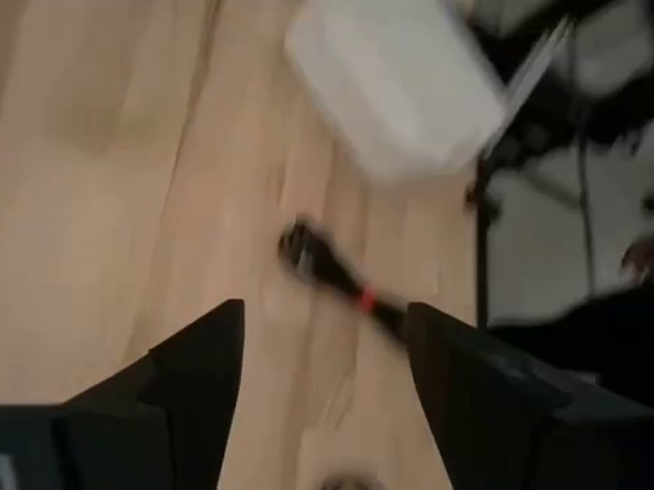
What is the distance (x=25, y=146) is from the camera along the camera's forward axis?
27.3 centimetres

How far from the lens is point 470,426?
80mm

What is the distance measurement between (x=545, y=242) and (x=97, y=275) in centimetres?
181.4

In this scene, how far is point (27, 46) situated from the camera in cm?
28.7

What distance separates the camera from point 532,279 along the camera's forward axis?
1.685 m

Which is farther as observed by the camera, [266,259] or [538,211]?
[538,211]

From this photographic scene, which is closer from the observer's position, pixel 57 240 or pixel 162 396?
pixel 162 396

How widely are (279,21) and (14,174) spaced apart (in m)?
0.274

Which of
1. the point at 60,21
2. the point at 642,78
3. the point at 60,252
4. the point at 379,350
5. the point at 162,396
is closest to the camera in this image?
the point at 162,396

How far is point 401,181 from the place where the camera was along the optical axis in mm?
463

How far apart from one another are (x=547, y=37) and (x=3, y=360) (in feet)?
1.965

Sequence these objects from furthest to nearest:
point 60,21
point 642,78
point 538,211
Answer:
1. point 538,211
2. point 642,78
3. point 60,21

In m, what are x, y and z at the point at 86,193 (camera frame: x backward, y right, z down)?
(-0.288, -0.164, -0.035)

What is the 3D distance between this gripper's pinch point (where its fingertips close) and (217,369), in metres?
0.039

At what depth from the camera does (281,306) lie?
35.3 cm

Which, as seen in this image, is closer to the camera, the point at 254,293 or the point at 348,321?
the point at 254,293

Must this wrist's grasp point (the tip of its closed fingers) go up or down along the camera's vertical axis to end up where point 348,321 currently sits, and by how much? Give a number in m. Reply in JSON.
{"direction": "down", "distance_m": 0.047}

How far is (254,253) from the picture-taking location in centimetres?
35.0

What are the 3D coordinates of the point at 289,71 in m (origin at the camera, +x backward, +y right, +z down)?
(-0.410, -0.036, -0.162)

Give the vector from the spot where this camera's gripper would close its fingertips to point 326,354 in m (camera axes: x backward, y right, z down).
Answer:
(-0.257, -0.003, 0.071)

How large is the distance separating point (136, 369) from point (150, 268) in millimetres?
253

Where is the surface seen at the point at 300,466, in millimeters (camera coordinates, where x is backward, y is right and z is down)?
(-333, -21, 169)

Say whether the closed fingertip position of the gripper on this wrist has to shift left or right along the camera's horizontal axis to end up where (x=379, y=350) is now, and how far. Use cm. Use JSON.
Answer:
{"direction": "right", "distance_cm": 4.5}

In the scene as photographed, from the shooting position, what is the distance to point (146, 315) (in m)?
0.294

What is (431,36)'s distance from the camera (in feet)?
1.364

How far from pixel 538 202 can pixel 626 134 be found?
124.9cm

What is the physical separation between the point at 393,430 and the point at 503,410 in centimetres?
34.7
